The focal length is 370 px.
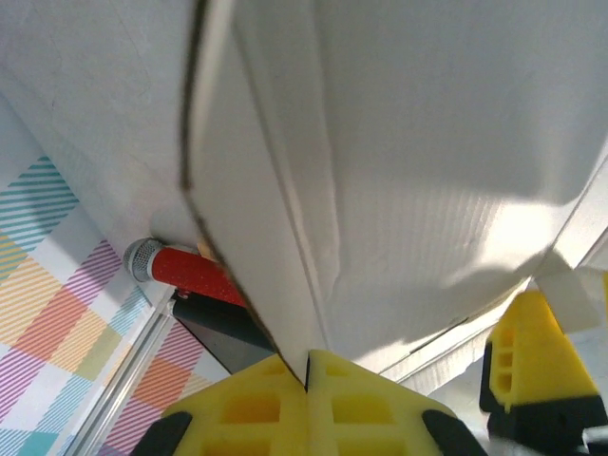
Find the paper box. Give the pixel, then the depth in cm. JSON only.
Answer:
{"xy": [427, 190], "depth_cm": 16.6}

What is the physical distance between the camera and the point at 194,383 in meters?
0.767

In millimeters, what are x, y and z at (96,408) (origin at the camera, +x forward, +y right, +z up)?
(703, -387, -342)

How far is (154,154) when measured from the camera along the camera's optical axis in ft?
0.964

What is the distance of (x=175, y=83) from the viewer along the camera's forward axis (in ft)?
0.727

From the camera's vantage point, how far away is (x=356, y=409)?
2.83 inches

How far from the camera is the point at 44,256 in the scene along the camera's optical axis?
1.411ft

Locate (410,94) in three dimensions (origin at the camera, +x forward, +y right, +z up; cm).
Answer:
(13.9, 4.2, 5.0)

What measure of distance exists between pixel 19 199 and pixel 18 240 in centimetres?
4.9

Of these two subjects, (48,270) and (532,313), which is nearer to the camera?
(532,313)

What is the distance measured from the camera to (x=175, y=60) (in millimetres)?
207

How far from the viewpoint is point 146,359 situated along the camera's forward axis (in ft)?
2.552

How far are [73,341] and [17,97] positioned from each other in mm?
389

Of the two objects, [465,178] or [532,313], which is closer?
[465,178]

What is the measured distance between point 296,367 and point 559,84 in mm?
139

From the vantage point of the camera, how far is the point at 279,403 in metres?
0.070

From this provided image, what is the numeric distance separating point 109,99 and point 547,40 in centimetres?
25.5

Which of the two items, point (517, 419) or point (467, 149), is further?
point (517, 419)
